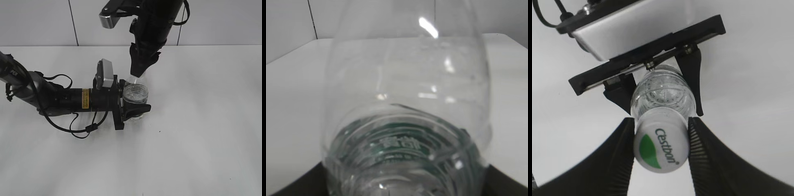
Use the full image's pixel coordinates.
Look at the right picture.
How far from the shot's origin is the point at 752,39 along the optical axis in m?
0.271

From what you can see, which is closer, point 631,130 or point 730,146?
point 631,130

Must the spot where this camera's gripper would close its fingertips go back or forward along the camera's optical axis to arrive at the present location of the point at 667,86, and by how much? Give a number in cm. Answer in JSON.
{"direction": "forward", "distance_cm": 3.7}

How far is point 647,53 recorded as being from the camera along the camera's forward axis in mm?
166

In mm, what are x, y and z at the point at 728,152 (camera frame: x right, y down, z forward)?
(26, 25, 81)

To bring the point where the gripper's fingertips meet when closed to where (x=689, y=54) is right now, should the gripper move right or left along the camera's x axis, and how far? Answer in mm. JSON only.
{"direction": "right", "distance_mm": 25}

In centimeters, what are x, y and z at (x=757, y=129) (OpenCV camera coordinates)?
(13.3, 5.6, 28.7)

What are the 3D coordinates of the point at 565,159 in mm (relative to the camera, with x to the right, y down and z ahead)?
(-144, 102, 297)

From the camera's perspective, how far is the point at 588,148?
0.294 m

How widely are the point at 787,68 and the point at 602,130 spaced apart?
27.1cm

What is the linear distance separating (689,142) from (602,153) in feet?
0.159

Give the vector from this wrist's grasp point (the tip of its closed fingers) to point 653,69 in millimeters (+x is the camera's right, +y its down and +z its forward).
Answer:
(-8, -44, 59)

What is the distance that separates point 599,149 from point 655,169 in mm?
38

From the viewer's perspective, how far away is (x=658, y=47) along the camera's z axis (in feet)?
0.569

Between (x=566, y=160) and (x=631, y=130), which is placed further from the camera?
(x=566, y=160)

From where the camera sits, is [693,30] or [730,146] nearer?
[693,30]

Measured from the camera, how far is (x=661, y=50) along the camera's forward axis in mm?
178

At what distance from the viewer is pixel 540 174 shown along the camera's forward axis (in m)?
0.300

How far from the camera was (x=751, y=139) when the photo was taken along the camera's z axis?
28.9 cm

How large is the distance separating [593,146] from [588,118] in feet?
0.137

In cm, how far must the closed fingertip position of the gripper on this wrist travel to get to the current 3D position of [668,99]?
3.9

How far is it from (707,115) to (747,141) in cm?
7.0

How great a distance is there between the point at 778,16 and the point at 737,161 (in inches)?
10.20

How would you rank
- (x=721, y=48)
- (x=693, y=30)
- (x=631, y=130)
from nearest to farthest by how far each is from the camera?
(x=631, y=130), (x=693, y=30), (x=721, y=48)

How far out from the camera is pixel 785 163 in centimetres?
29.3

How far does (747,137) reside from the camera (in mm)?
289

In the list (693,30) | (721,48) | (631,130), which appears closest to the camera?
(631,130)
